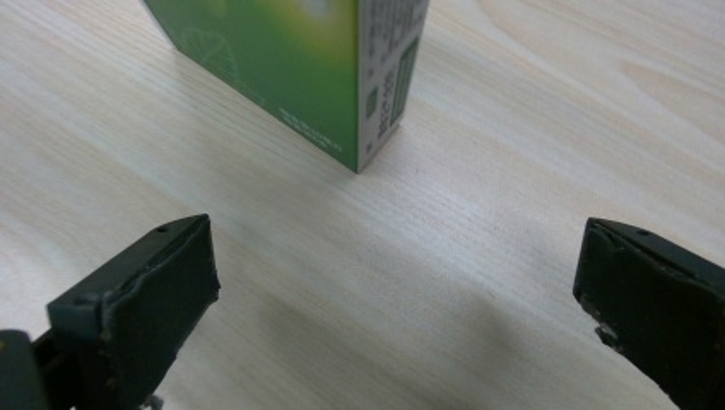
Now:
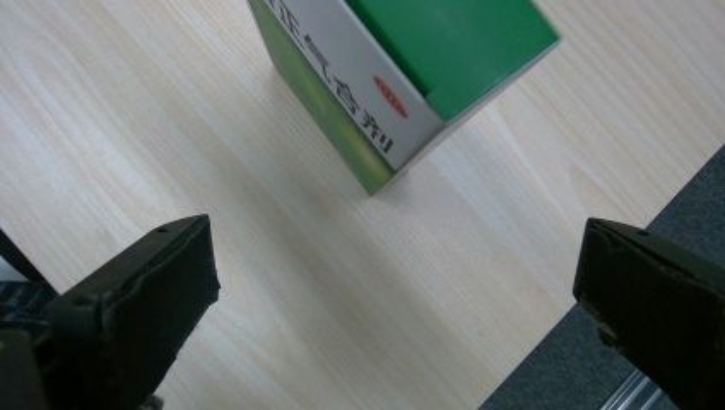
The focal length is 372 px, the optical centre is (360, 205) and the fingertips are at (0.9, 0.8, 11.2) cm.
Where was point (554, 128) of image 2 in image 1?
[575, 28]
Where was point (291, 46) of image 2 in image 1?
out of view
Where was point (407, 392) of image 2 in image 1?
out of view
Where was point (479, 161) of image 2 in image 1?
[495, 88]
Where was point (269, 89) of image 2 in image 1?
[171, 75]
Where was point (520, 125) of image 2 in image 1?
[529, 34]
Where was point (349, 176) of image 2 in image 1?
[317, 155]
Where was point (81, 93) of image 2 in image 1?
out of view
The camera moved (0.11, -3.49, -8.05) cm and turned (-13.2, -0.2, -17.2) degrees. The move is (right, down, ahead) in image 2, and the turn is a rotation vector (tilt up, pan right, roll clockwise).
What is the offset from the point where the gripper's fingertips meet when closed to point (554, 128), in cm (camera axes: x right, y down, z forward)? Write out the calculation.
In image 1: (575, 28)
Lens distortion: small
With the camera's turn undone = (575, 28) rotated by (13.2, 0.2, 17.2) degrees = (667, -4)
Disparity in y = -4 - 128 = -132 px
Pixels from centre = -4 - 205 = -209 px
Depth = (focal length * move down - pixels from centre * move ahead) / disparity = (372 * (-3.49) - (-209) * (-8.05)) / (-132) = (-1298.28 - 1682.45) / (-132) = -2980.73 / (-132) = 22.6 cm
Right of the camera = (x - centre x) * depth / focal length = (554 - 360) * 22.6 / 372 = 11.8 cm
Down from the camera = (y - centre y) * depth / focal length = (128 - 205) * 22.6 / 372 = -4.7 cm
Offset = (right, down, depth) - fingertips = (11.8, -4.7, 22.6) - (0.9, 0.8, 11.2) = (10.9, -5.5, 11.4) cm
Between the fingers? no
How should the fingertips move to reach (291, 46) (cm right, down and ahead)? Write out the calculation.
In image 1: out of view, so can't triangulate
Estimated depth ≈ 12.3 cm
Right of the camera = (x - centre x) * depth / focal length = (291 - 360) * 12.3 / 372 = -2.3 cm
Down from the camera = (y - centre y) * depth / focal length = (46 - 205) * 12.3 / 372 = -5.3 cm
Offset = (right, down, depth) - fingertips = (-2.3, -5.3, 12.3) - (0.9, 0.8, 11.2) = (-3.2, -6.1, 1.1) cm
Between the fingers? no
